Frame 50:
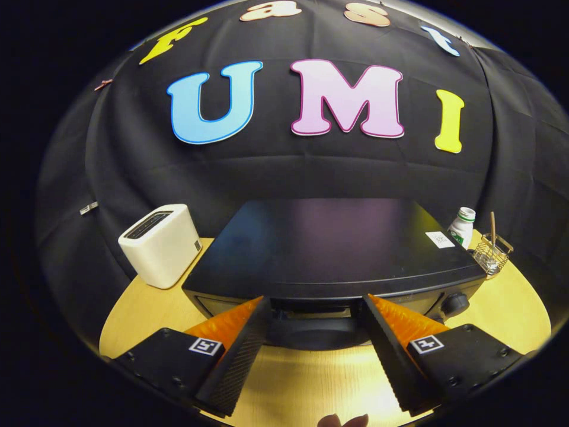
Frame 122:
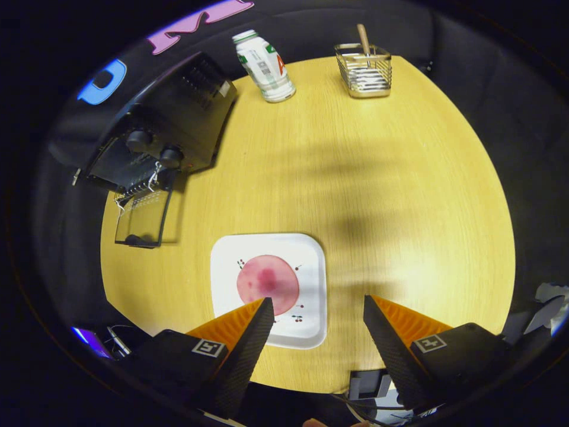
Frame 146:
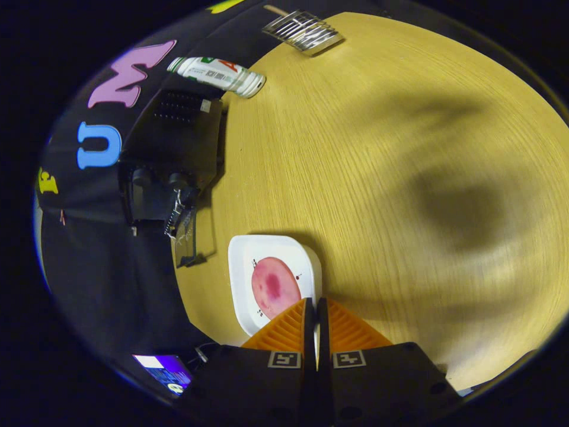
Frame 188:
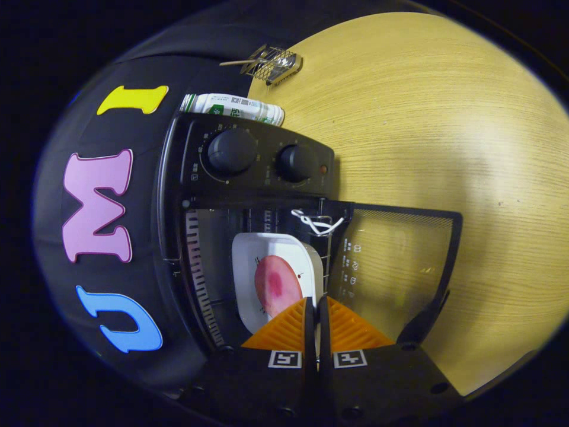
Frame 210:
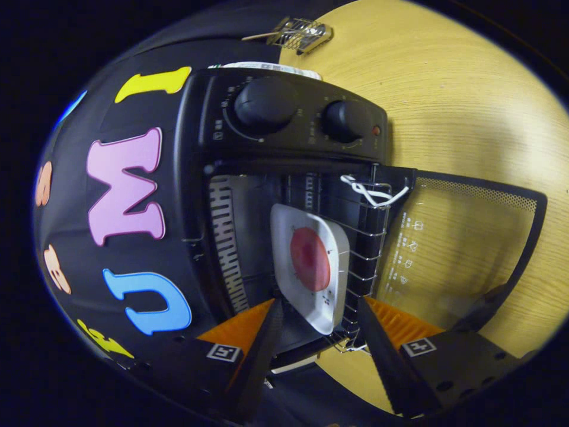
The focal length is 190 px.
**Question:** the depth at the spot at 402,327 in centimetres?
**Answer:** 7.8 cm

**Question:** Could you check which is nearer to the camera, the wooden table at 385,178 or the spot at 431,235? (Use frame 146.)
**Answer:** the spot at 431,235

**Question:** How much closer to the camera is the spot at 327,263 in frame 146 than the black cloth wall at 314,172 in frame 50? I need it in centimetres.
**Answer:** 42.5 cm

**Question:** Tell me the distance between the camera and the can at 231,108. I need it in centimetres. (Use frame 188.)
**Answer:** 27.5 cm

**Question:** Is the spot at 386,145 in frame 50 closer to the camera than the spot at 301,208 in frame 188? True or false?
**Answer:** false

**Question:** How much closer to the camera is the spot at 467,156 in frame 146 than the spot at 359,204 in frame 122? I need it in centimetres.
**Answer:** 13.2 cm

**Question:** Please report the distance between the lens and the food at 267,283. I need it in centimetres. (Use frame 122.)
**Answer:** 21.7 cm

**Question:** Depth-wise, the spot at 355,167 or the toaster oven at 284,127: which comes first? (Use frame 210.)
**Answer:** the toaster oven at 284,127

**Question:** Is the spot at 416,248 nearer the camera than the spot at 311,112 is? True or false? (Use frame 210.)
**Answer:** false

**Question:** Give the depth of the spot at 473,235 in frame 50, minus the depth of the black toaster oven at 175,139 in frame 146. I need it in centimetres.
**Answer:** 14.5 cm

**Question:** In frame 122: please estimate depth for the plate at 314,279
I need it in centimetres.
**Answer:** 20.1 cm

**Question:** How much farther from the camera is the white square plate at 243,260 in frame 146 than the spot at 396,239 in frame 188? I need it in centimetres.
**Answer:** 6.4 cm

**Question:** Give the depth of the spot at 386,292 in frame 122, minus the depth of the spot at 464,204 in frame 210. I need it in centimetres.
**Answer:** 5.2 cm

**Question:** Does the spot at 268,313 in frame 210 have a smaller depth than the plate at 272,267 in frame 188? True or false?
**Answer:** true

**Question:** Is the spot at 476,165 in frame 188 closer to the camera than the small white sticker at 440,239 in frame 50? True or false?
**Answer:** true

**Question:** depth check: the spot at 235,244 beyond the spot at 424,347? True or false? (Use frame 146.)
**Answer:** true

